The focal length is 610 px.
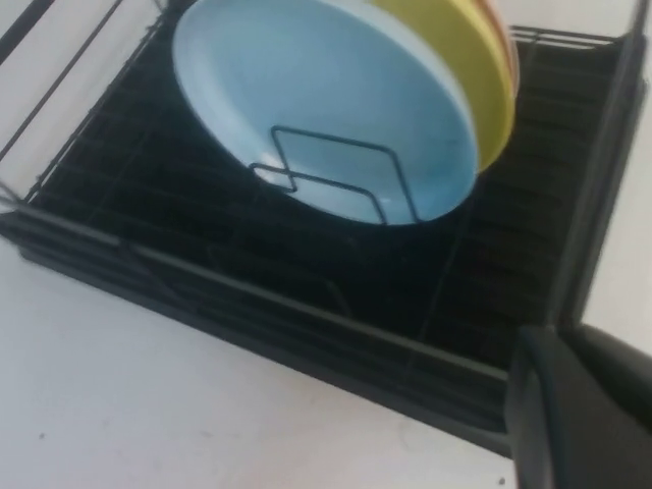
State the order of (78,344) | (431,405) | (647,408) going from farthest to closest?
1. (78,344)
2. (431,405)
3. (647,408)

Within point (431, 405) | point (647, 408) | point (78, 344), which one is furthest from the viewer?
point (78, 344)

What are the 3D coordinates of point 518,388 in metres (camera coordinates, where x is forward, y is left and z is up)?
(0.111, -0.036, -0.025)

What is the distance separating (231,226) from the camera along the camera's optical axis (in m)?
0.452

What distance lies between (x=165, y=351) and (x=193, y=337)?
0.022 metres

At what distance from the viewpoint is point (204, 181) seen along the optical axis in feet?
1.584

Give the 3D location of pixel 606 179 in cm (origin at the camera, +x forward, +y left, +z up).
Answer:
(40.2, -18.7, 4.6)

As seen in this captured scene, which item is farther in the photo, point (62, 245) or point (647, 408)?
point (62, 245)

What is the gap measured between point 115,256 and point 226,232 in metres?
0.084

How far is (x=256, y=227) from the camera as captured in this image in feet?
1.466

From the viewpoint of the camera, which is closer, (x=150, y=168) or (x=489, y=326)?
(x=489, y=326)

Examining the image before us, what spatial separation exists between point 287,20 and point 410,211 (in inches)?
5.59

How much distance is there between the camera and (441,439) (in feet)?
1.203

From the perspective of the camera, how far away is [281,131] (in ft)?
1.333

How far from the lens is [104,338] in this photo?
463mm

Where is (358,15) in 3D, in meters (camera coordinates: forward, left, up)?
(0.287, -0.019, 0.110)

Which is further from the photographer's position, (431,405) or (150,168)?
(150,168)

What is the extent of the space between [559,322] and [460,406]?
0.252 ft

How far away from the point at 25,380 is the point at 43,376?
1.4 cm

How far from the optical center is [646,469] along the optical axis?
6.7cm

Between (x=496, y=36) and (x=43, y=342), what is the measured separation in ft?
1.266

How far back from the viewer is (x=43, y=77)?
0.583 meters

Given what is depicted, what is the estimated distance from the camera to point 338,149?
1.305 feet
